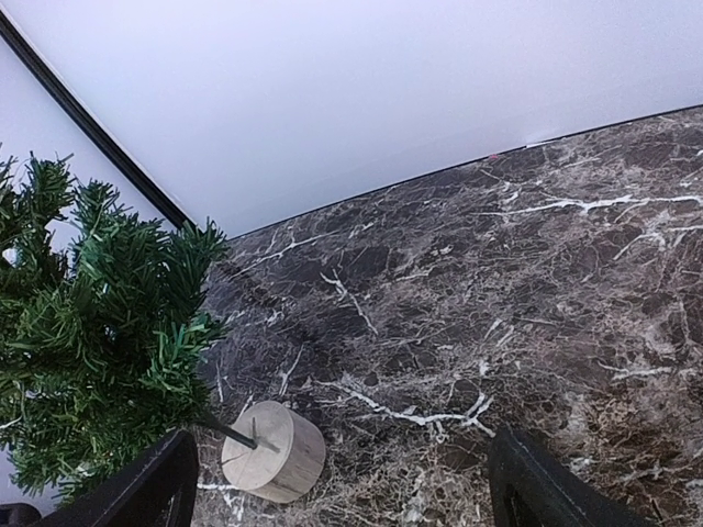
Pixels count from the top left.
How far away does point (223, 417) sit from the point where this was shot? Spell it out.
eighteen inches
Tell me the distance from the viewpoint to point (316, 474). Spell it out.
twelve inches
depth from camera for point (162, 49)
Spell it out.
twenty-two inches
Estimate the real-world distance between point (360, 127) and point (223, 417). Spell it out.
nineteen inches
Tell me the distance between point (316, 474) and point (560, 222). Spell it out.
fourteen inches
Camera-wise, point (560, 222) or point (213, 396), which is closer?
point (560, 222)
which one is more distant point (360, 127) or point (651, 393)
point (360, 127)
